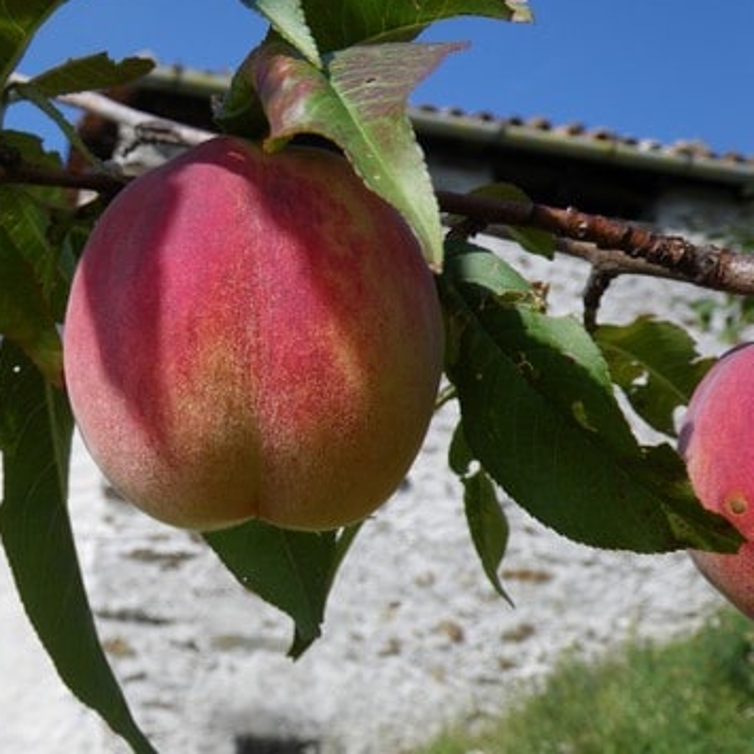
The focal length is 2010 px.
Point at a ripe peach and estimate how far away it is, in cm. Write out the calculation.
Position in the image: (251, 343)
Endpoints: (204, 143), (294, 525)
Size in the image = sqrt((294 - 204)^2 + (525 - 143)^2) = 392 px
Physical size: about 7.4 cm
Distance from the camera = focal length * physical size / size in the image = 2010 * 7.4 / 392 = 37.9 cm
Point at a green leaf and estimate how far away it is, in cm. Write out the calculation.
Position in the image: (559, 421)
Endpoints: (442, 275), (665, 549)
Size in the image = sqrt((665 - 442)^2 + (549 - 275)^2) = 353 px
Physical size: about 7.1 cm
Distance from the camera = focal length * physical size / size in the image = 2010 * 7.1 / 353 = 40.4 cm
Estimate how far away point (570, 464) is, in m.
0.404
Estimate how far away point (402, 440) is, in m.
0.377
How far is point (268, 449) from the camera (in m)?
0.375
